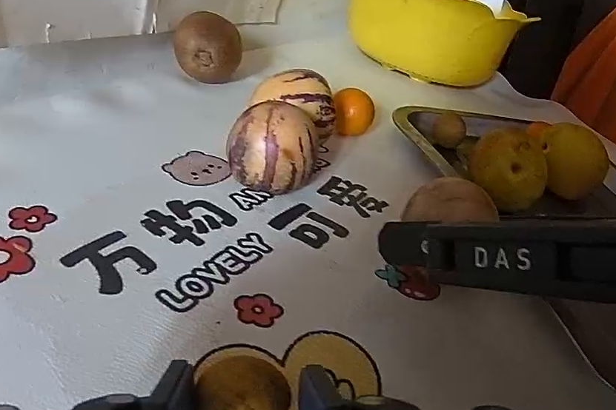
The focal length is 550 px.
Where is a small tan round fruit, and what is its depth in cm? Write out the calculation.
Location: (209, 46)
Endpoints: (173, 47), (242, 47)
Span in pixels = 242 − 173 = 69 px
Real span ≈ 5.1 cm
Distance from the camera = focal length × real span / span in pixels = 550 × 5.1 / 69 = 40.7 cm
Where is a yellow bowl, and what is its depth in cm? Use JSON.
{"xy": [448, 40], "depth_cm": 46.3}
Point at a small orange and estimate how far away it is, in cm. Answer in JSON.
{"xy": [353, 103], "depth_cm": 35.5}
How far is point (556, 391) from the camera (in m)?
0.196
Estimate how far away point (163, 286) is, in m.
0.212
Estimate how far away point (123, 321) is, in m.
0.193
